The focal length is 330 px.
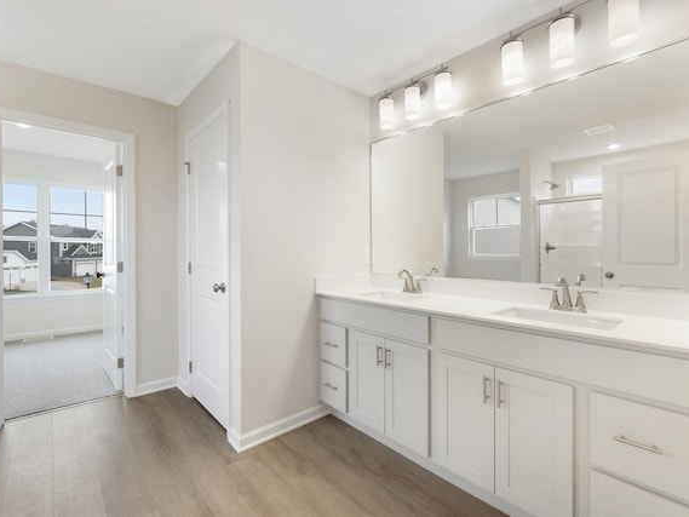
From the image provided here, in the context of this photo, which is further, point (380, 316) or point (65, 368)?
point (65, 368)

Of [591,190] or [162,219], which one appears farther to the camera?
[162,219]

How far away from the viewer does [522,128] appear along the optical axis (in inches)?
73.6

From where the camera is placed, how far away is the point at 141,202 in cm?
264

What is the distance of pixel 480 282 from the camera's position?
81.3 inches

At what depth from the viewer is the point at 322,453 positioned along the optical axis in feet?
6.27

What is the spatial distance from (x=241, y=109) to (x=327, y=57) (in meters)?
0.67

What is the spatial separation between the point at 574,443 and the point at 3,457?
2892 millimetres

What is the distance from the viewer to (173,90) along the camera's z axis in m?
2.53

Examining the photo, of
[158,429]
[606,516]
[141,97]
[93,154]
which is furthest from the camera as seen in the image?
[93,154]

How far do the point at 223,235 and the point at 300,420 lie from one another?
1.35m

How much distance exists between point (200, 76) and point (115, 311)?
200 centimetres

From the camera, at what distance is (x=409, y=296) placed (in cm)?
230

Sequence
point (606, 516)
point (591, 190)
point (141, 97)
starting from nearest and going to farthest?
point (606, 516)
point (591, 190)
point (141, 97)

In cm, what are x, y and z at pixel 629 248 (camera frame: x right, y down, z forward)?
(132, -4, 156)

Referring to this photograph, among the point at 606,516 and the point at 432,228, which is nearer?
the point at 606,516

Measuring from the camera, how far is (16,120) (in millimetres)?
2142

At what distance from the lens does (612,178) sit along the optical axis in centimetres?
160

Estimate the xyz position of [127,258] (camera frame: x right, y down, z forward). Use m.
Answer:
(-1.73, 0.00, 2.57)

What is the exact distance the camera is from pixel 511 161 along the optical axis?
6.34 feet

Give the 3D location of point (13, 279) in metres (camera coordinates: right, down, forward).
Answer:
(-4.45, 0.28, 4.27)

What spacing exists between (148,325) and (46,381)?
1.14 m

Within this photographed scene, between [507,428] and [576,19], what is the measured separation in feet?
6.34
